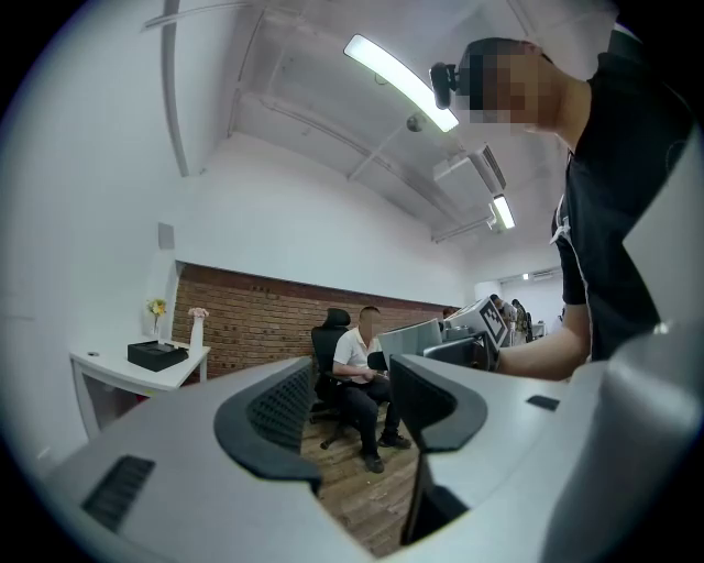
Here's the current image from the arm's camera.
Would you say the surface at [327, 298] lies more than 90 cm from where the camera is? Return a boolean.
true
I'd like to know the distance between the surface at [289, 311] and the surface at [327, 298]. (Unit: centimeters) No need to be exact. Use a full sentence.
A string stretched from the surface at [289, 311] to the surface at [327, 298] would measure 44 cm.
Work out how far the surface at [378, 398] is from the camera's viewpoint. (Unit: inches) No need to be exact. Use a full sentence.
Relative to the camera, the surface at [378, 398] sits at a depth of 46 in.
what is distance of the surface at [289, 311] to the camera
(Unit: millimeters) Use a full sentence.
The estimated depth of the surface at [289, 311] from the camera is 1583 mm.
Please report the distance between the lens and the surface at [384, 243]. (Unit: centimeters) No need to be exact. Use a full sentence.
The range from the camera to the surface at [384, 243] is 232 cm.
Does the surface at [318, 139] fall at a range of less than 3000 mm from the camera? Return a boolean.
true
